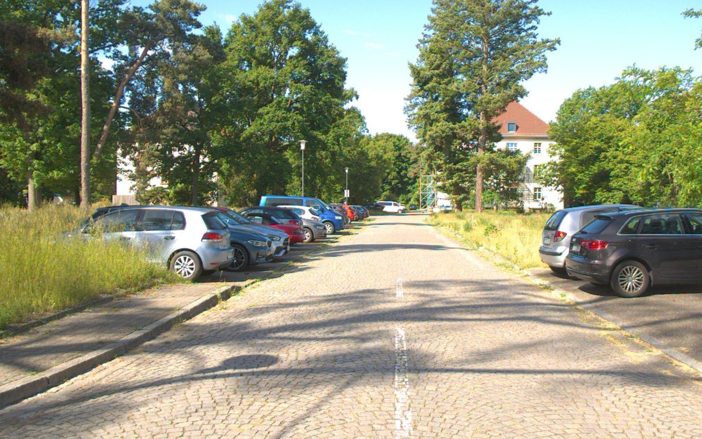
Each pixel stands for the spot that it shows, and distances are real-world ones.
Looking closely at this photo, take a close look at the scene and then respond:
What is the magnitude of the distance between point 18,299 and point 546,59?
228 ft

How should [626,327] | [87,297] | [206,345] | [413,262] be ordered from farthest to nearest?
[413,262] → [87,297] → [626,327] → [206,345]

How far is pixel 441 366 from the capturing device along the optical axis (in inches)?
262

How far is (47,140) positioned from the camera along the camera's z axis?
58910 millimetres

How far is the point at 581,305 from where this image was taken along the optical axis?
1144 cm

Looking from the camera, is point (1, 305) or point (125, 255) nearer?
point (1, 305)

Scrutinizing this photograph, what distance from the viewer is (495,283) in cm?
1402

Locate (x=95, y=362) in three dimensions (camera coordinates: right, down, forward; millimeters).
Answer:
(-2541, 1354, 7045)

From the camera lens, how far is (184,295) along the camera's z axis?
11620 millimetres

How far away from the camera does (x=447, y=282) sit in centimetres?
1408

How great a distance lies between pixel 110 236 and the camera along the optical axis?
1396 cm

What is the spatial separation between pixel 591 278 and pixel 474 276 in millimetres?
3833

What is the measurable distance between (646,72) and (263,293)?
39.4ft

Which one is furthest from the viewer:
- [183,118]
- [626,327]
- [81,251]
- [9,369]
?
[183,118]

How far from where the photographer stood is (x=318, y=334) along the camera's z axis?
8.54m

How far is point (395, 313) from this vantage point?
33.0 ft

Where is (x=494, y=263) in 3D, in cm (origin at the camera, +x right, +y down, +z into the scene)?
(408, 118, 1962)

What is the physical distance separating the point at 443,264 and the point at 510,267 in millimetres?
1757

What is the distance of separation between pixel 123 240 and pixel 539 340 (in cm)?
785

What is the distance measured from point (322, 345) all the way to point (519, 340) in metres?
2.31

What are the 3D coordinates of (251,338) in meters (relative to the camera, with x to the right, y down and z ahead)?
(-1.20, 1.37, 8.50)

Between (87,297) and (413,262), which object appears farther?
(413,262)

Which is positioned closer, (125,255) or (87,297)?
(87,297)
